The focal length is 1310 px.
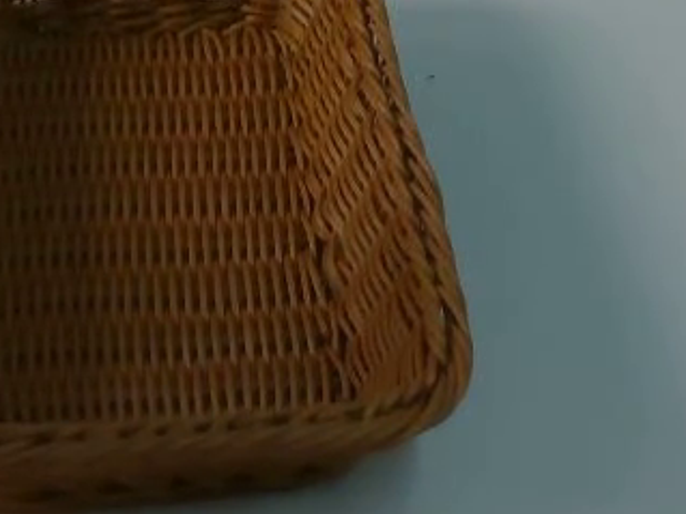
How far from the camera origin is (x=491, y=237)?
53.8 cm

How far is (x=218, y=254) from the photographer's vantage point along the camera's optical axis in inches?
20.15

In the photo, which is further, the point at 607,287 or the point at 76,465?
the point at 607,287

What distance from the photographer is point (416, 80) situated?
0.60 meters

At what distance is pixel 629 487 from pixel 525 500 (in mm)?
37

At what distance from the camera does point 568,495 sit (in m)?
0.46

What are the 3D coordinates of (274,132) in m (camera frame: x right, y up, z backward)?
(-0.029, 0.053, -0.561)

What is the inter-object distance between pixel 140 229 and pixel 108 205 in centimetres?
1.8

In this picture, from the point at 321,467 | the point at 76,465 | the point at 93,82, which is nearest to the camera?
the point at 76,465

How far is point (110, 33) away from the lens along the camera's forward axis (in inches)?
23.47

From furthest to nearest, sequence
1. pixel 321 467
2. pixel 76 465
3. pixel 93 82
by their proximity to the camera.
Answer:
pixel 93 82 → pixel 321 467 → pixel 76 465

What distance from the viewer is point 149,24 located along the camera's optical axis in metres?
0.60

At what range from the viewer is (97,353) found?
47.4 centimetres

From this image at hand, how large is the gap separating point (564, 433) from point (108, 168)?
0.695 ft

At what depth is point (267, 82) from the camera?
0.58 meters

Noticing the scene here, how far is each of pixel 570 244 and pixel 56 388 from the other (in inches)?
8.46

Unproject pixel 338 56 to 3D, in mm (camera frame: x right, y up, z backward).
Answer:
(-2, 81, -533)

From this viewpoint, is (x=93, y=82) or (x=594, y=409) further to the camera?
(x=93, y=82)

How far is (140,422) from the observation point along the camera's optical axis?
0.39 m

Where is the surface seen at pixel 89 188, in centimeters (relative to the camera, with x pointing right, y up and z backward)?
(-10.3, 2.8, -53.0)

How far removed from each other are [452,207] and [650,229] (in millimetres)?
80

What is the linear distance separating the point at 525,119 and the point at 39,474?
0.29 metres

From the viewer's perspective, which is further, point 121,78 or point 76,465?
point 121,78
